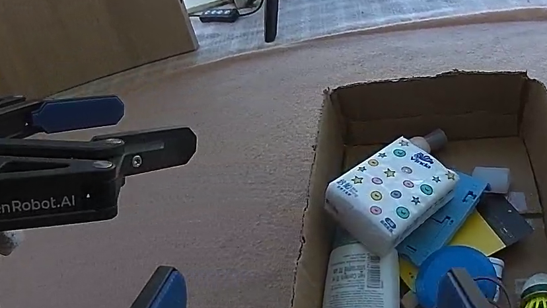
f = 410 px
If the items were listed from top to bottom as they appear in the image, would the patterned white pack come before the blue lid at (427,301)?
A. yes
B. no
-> A. yes
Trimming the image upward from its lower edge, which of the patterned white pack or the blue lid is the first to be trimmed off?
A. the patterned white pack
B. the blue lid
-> B. the blue lid
